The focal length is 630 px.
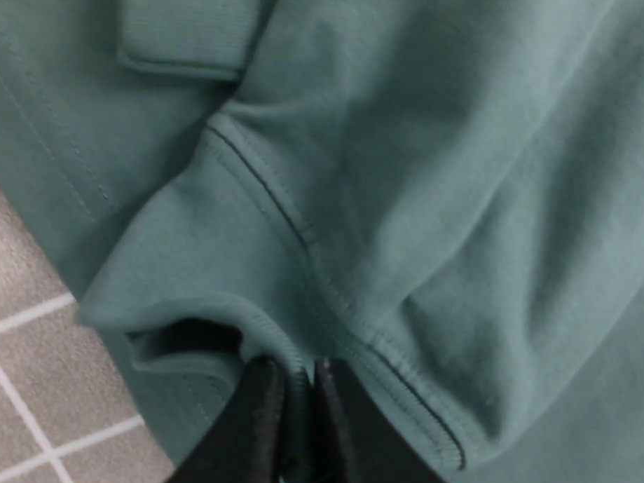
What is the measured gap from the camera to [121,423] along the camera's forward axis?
0.171m

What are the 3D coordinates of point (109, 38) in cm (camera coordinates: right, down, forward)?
(-4.8, -4.6, 14.3)

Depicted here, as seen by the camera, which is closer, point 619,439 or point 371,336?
point 371,336

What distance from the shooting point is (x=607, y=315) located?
0.168 meters

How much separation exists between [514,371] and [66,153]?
0.122m

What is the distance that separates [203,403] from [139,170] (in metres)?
0.065

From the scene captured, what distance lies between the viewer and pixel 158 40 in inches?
5.34

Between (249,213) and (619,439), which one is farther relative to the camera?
(619,439)

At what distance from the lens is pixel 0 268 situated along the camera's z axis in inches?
6.14

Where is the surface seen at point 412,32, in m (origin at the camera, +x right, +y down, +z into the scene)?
(0.019, -0.045, 0.137)

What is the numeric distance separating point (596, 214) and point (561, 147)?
0.059 ft

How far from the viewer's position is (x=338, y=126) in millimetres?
145

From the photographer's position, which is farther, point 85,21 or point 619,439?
point 619,439

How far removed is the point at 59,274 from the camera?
0.156 meters

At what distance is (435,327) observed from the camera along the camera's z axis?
159mm

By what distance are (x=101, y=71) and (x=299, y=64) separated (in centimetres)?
4.6

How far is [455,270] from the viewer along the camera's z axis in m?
0.157

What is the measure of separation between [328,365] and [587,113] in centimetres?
9.2

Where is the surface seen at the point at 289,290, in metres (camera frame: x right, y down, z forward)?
(-0.008, 0.012, 0.152)

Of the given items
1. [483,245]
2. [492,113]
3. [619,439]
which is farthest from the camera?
[619,439]

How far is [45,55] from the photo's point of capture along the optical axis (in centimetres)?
14.2

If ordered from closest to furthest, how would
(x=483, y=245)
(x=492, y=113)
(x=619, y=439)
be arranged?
(x=492, y=113) < (x=483, y=245) < (x=619, y=439)
